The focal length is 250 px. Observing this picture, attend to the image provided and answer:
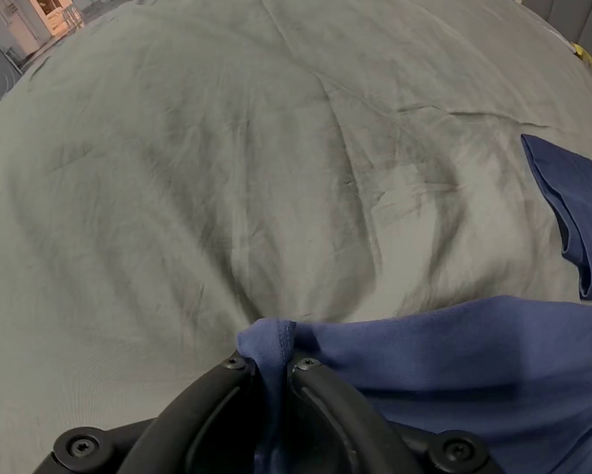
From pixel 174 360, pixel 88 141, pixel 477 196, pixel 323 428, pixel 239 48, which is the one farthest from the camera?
pixel 239 48

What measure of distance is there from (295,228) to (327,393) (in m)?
0.065

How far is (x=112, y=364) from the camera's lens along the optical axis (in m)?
0.085

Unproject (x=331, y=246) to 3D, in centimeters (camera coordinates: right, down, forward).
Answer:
(1.5, 0.4, 10.3)

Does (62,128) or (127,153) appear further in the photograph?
(62,128)

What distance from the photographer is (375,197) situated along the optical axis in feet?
0.361

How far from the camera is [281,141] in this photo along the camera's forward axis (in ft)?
0.404

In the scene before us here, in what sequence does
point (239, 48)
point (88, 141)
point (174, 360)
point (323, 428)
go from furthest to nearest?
point (239, 48) > point (88, 141) > point (174, 360) > point (323, 428)

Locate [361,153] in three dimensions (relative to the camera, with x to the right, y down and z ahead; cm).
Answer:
(3.3, -4.1, 11.9)

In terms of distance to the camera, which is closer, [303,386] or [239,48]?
[303,386]

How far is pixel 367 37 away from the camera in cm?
16.8

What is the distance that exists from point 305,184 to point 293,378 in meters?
0.081

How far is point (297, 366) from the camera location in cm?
8.1

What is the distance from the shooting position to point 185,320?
9.3 cm

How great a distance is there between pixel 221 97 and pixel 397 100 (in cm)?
11.1

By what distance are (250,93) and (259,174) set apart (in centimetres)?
6.6

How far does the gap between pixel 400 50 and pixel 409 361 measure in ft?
0.716

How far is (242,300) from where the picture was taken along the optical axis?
9.5 centimetres

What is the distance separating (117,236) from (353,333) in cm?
12.1

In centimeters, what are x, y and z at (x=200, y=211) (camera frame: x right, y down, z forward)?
(-4.4, -1.2, 11.0)

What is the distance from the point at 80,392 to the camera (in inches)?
3.09

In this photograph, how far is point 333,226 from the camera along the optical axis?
0.106 m

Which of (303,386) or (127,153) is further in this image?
(127,153)
